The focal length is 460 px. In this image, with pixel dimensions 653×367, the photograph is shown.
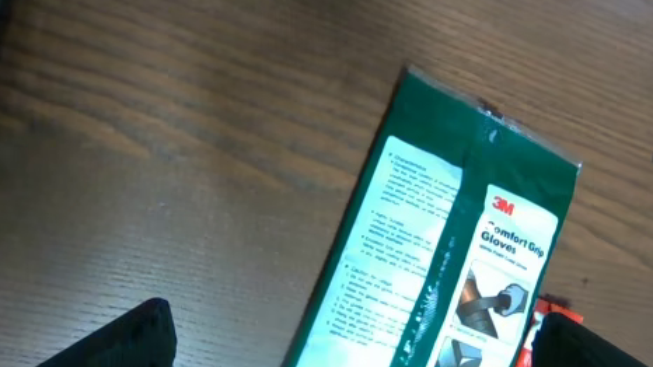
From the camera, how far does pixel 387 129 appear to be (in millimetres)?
269

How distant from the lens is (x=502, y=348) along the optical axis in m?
0.27

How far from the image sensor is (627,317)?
12.26 inches

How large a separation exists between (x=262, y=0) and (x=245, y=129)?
2.97 inches

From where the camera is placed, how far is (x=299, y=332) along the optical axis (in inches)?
10.22

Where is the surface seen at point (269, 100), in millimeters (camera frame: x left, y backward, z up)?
(32, -260, 47)

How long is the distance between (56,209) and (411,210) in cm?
18.7

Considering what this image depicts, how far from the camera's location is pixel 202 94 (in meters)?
0.25

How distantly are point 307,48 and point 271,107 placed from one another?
0.04 m

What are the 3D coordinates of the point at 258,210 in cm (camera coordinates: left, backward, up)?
(3.7, -25.7, -1.5)

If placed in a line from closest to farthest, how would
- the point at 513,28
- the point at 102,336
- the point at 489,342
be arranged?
the point at 102,336 < the point at 489,342 < the point at 513,28

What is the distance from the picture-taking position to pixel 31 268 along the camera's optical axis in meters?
0.23

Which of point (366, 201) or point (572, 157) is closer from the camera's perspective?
point (366, 201)

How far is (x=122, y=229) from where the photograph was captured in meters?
0.24

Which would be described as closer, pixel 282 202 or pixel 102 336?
pixel 102 336

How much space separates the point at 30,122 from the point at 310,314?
174 mm

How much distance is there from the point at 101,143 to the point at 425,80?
187 mm

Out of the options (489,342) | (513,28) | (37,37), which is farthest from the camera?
(513,28)

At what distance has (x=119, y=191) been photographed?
24.1 cm

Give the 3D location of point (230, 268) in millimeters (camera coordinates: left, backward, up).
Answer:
(52, -252, -46)

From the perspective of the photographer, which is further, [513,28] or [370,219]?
[513,28]

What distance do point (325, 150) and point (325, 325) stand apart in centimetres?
9.8

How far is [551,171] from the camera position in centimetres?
29.1
